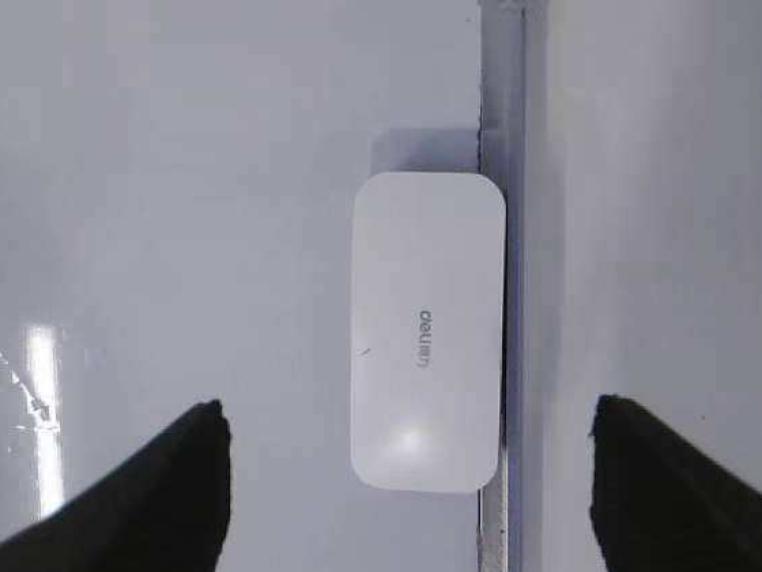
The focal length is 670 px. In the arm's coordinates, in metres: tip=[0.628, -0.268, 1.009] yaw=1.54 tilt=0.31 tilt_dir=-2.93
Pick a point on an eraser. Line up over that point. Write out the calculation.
Eraser: pixel (427, 334)
Where the gripper would land: (428, 322)
Offset right in the image ≈ 0.000 m
Offset up in the image ≈ -0.005 m
Image right, in the arm's axes = (cos(yaw), sin(yaw)) = (cos(1.54), sin(1.54)) = (0.031, 1.000)
Image up, in the arm's axes = (-sin(yaw), cos(yaw)) = (-1.000, 0.031)
Move = offset right × image right + offset up × image up = 0.000 × (0.031, 1.000) + (-0.005) × (-1.000, 0.031) = (0.005, 0.000) m
Target = tip + move = (0.628, -0.268) + (0.005, 0.000) = (0.633, -0.268) m
Distance to move = √(0.005² + 0.000²) = 0.005 m
Lined up to begin with (within 0.02 m)? 0.005 < 0.02, so yes
